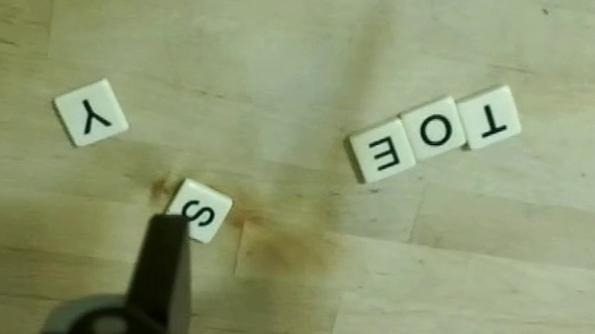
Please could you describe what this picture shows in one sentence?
Five pale letter tiles lie on a flat surface, three of them joined in a row and two apart, with a dark gripper finger reaching in from the lower left.

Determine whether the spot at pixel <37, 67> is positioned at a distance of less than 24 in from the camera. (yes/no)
Yes

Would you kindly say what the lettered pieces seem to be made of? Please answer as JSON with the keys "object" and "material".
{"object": "lettered pieces", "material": "plastic"}

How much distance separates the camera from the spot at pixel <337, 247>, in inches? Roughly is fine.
12

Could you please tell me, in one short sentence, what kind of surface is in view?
It is a light wooden surface with some brownish stains.

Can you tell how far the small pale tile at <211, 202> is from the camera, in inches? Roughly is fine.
11

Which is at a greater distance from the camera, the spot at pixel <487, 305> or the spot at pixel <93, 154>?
spot at pixel <487, 305>

